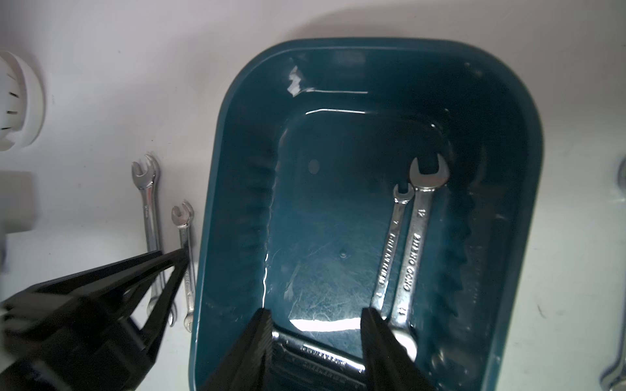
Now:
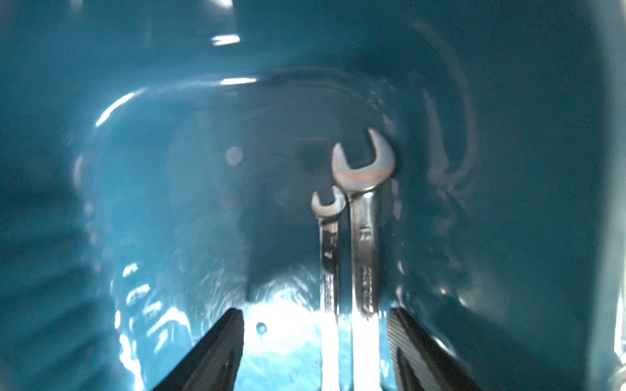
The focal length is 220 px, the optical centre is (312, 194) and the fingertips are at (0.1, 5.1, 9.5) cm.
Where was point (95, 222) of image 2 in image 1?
[279, 168]
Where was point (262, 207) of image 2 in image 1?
[365, 188]
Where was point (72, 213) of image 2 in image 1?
[272, 160]
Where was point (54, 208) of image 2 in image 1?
[267, 155]
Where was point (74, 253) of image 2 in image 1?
[266, 179]
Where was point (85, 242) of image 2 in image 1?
[273, 176]
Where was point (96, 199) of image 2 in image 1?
[283, 158]
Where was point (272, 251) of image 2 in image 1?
[363, 211]
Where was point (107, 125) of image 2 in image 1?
[300, 121]
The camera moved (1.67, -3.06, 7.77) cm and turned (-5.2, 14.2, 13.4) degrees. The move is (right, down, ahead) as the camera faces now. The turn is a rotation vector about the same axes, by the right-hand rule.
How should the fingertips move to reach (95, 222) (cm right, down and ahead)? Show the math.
Match in image 1: (279, 168)
Lens distortion: small
Without the rotation = (279, 168) rotated by (5.2, -14.2, -13.4) degrees = (211, 161)
Disparity in x = 211 − 95 = 116 px
Pixels from centre = 211 − 312 = -101 px
Depth = (focal length × move right − pixels from centre × move ahead) ÷ disparity = (220 × 1.67 − (-101) × 7.77) ÷ 116 = (367.4 − (-784.77)) ÷ 116 = 1152.17 ÷ 116 = 9.9 cm
Right of the camera = (x − centre x) × depth ÷ focal length = (95 − 312) × 9.9 ÷ 220 = -9.8 cm
Down from the camera = (y − centre y) × depth ÷ focal length = (222 − 194) × 9.9 ÷ 220 = 1.3 cm
From the fingertips = (right, down, depth) − fingertips = (-9.8, 1.3, 9.9) − (0.1, 5.1, 9.5) = (-9.9, -3.8, 0.4) cm
Would closing now pinch that exact spot? no
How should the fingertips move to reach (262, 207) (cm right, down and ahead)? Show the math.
Match in image 1: (365, 188)
Lens distortion: small
Without the rotation = (365, 188) rotated by (5.2, -14.2, -13.4) degrees = (305, 163)
Disparity in y = 163 − 207 = -44 px
Pixels from centre = 163 − 194 = -31 px
Depth = (focal length × move down − pixels from centre × move ahead) ÷ disparity = (220 × (-3.06) − (-31) × 7.77) ÷ (-44) = (-673.2 − (-240.87)) ÷ (-44) = -432.33 ÷ (-44) = 9.8 cm
Right of the camera = (x − centre x) × depth ÷ focal length = (262 − 312) × 9.8 ÷ 220 = -2.2 cm
Down from the camera = (y − centre y) × depth ÷ focal length = (207 − 194) × 9.8 ÷ 220 = 0.6 cm
From the fingertips = (right, down, depth) − fingertips = (-2.2, 0.6, 9.8) − (0.1, 5.1, 9.5) = (-2.3, -4.5, 0.3) cm
Would closing now pinch that exact spot? no
